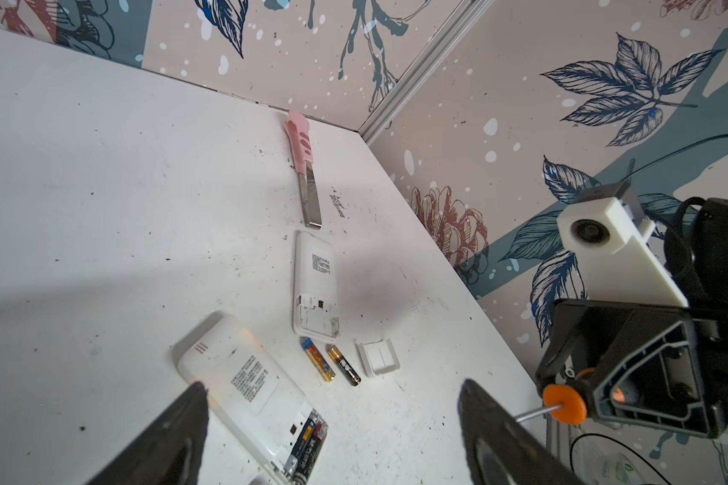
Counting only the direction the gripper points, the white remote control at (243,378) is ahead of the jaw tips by 8.6 cm.
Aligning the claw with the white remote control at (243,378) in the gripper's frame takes 6.5 cm to the left and 10.3 cm down.
